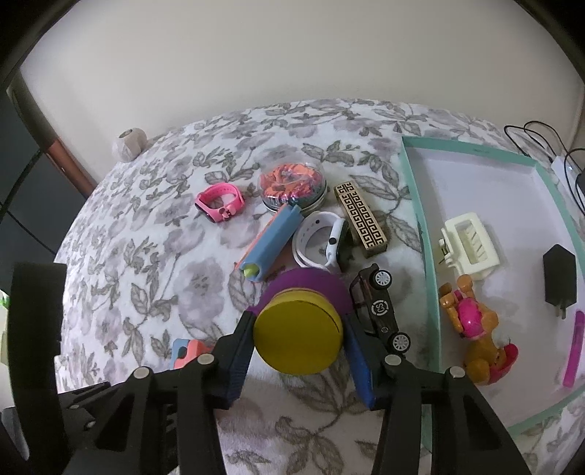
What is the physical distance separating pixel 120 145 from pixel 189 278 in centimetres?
54.8

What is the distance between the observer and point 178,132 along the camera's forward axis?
46.5cm

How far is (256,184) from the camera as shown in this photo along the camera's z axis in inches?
10.23

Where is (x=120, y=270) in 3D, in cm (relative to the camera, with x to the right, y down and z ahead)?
(-25.6, 1.8, 25.3)

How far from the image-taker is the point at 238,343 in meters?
0.088

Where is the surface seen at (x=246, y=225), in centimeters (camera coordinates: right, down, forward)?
(-5.2, -3.4, 22.9)

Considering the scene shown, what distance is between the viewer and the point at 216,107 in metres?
0.451

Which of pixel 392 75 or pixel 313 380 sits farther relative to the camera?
pixel 392 75

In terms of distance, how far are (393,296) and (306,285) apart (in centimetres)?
7.8

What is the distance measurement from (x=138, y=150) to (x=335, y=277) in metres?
0.670

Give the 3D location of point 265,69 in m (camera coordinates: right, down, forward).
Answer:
(-0.064, -0.395, 0.347)

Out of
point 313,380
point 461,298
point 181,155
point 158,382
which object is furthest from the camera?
point 181,155

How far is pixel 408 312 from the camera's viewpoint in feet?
0.495

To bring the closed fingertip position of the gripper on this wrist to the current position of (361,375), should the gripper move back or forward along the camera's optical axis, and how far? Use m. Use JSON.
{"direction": "back", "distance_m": 0.053}

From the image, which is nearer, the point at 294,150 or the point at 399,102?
the point at 294,150

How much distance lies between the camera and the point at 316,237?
203mm

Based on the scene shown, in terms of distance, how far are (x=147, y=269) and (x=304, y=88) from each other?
437 millimetres

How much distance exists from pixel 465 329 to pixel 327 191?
18.1cm

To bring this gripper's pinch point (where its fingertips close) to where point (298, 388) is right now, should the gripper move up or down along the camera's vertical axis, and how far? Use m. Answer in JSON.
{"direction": "down", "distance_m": 0.058}

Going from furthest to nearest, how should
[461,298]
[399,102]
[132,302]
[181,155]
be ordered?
[181,155], [399,102], [132,302], [461,298]

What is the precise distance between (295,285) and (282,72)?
0.456 meters

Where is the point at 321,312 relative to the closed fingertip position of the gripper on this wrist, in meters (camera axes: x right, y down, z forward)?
(0.010, -0.012, -0.031)

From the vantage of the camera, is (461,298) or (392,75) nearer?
(461,298)

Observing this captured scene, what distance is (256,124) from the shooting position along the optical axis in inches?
13.99

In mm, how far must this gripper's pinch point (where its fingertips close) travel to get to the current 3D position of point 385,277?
60

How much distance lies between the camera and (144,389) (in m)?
0.054

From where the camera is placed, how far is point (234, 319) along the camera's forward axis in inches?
7.11
